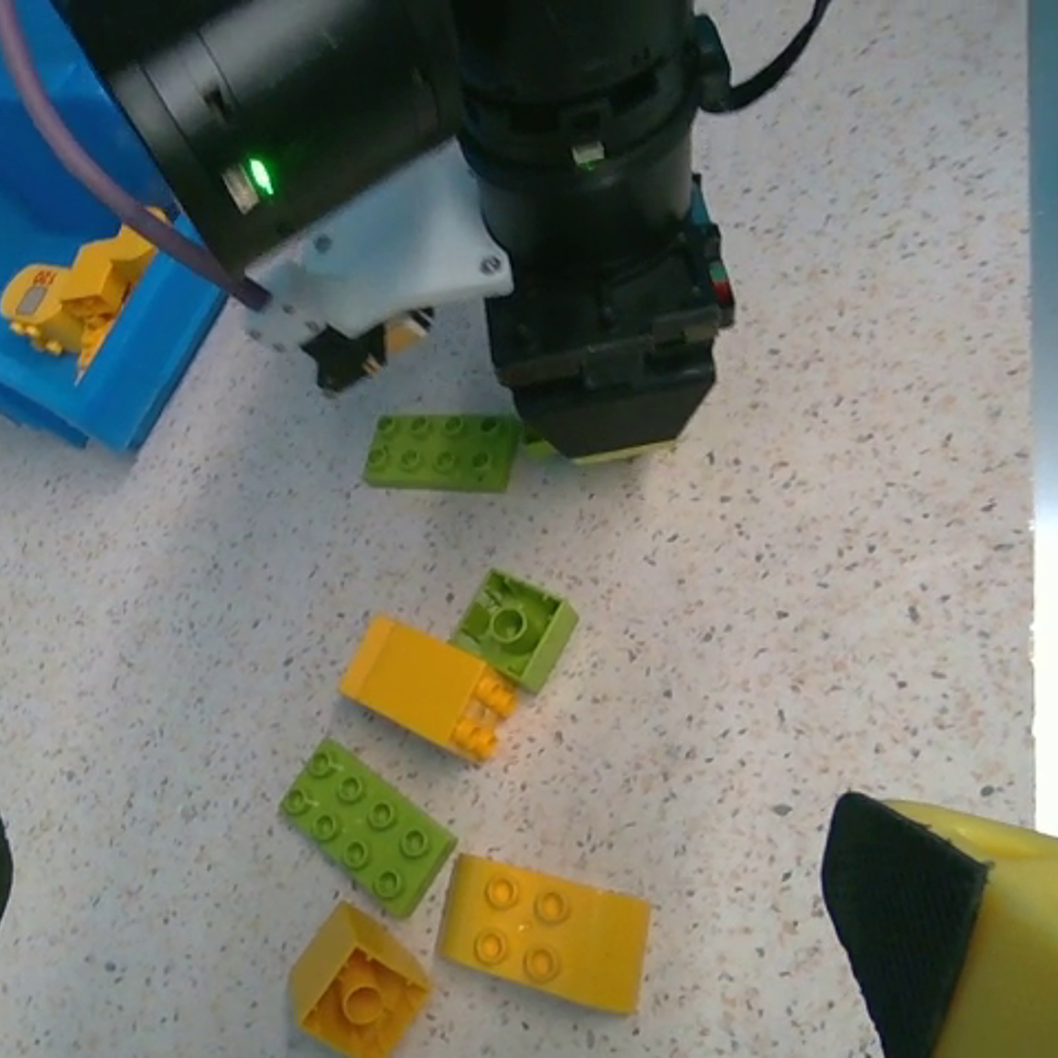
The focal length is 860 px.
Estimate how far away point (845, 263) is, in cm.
32.3
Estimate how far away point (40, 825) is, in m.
0.38
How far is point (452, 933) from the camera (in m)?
0.27
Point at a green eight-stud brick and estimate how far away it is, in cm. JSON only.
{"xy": [366, 825], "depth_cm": 30.2}
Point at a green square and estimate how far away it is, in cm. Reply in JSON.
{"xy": [516, 629], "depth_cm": 30.8}
